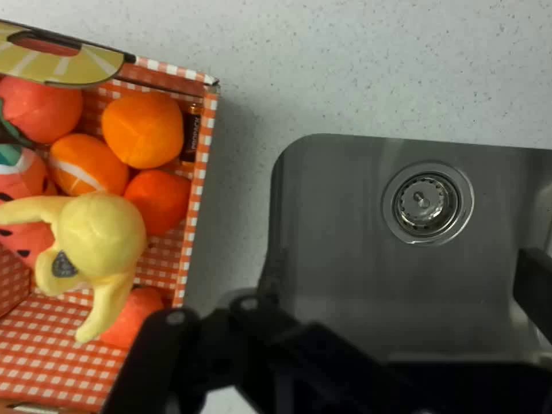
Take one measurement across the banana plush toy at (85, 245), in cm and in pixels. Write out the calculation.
Physical size ≈ 7.5 cm
Opposite edges: (35, 280), (137, 209)
Apparent size = √((137 - 35)² + (280 - 209)²) = 124 px
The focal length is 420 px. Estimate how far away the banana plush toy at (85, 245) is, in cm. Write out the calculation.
Depth = focal length · physical size / apparent size = 420 · 7.5 / 124 = 25.4 cm
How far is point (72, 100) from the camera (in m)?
0.294
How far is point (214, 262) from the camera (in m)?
0.386
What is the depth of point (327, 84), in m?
0.336
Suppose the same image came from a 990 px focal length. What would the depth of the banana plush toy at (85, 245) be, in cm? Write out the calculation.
Depth = focal length · physical size / apparent size = 990 · 7.5 / 124 = 59.9 cm
